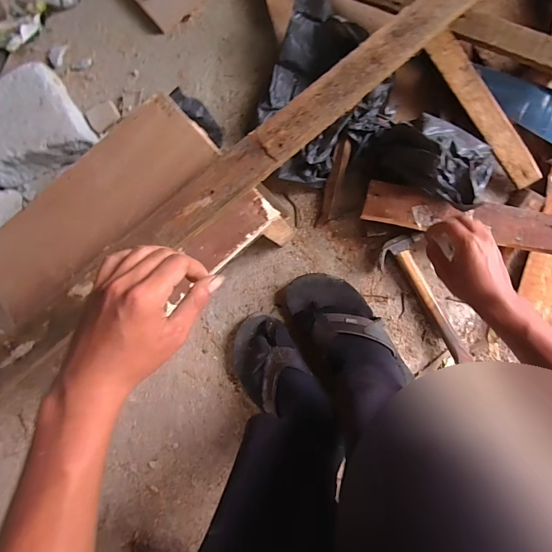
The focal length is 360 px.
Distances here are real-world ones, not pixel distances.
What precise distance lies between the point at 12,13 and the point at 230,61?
1.417 feet

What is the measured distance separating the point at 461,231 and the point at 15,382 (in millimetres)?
547

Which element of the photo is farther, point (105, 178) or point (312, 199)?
point (312, 199)

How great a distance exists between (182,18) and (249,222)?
21.15 inches

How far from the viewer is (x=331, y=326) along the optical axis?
56.1 centimetres

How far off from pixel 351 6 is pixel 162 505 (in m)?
0.917

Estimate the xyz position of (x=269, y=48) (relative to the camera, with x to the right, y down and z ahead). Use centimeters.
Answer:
(-1.0, -44.1, 64.9)

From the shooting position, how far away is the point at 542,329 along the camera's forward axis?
1.200ft

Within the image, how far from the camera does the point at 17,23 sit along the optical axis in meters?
0.711

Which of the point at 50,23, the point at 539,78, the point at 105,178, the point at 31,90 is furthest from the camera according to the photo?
the point at 50,23

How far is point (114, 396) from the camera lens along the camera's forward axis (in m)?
0.287

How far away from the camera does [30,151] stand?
2.176 feet

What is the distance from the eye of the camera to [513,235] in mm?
518

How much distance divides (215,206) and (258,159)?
7.5 centimetres

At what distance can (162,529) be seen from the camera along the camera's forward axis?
2.166 feet

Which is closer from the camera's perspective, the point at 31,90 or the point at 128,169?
the point at 128,169

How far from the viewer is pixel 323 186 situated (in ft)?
2.044

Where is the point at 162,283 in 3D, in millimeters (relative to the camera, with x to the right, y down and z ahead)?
(-85, 3, 290)

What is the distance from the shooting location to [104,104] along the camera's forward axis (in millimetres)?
706

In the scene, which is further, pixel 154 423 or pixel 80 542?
pixel 154 423

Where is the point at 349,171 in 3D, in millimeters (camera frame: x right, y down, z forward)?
(134, -191, 613)

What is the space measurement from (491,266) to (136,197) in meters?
0.438

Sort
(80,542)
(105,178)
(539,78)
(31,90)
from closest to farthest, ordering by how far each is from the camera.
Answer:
(80,542)
(105,178)
(539,78)
(31,90)
